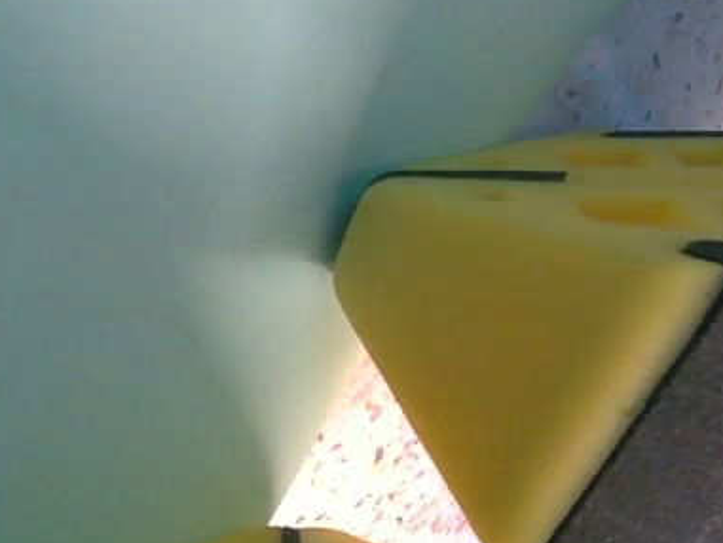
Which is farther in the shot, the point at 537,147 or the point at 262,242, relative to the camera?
the point at 537,147

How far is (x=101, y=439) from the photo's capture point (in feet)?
0.251

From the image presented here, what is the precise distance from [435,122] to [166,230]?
4.0 centimetres

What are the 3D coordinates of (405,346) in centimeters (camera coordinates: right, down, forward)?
(0.4, 0.8, 8.0)

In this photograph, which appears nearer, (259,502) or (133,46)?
(133,46)

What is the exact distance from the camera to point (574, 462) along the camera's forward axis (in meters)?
0.067

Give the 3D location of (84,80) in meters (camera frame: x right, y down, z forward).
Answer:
(-0.023, -0.016, 0.061)

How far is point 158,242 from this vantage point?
7.2 cm

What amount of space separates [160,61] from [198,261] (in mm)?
21

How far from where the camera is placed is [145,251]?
0.072 metres

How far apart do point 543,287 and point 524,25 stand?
4.9cm

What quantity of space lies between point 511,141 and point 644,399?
0.179 ft

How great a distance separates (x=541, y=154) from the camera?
9.7 centimetres

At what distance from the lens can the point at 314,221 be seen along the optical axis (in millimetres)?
87

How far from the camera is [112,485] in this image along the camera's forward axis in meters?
0.080

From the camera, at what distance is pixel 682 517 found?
67 mm

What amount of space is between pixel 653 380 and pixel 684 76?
96 millimetres

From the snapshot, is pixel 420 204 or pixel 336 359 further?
pixel 336 359

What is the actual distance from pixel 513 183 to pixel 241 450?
0.154 feet

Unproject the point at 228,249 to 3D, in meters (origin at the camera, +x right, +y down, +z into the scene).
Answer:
(-0.014, -0.002, 0.079)

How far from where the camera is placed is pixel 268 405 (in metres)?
0.094
